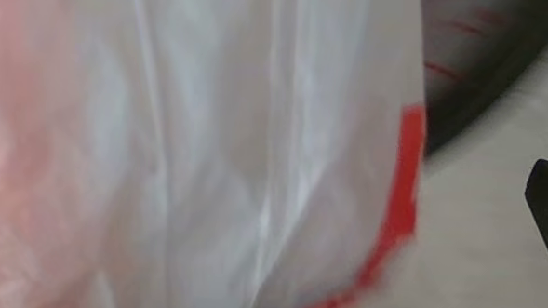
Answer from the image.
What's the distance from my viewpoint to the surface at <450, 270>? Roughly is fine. The camera is 0.52 m from the surface at <450, 270>.
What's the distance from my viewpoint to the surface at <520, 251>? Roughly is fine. The camera is 0.48 m from the surface at <520, 251>.
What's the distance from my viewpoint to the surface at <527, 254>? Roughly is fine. The camera is 0.48 m from the surface at <527, 254>.
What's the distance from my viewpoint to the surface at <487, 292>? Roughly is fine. The camera is 0.50 m from the surface at <487, 292>.
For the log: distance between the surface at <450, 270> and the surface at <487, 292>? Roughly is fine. approx 0.03 m
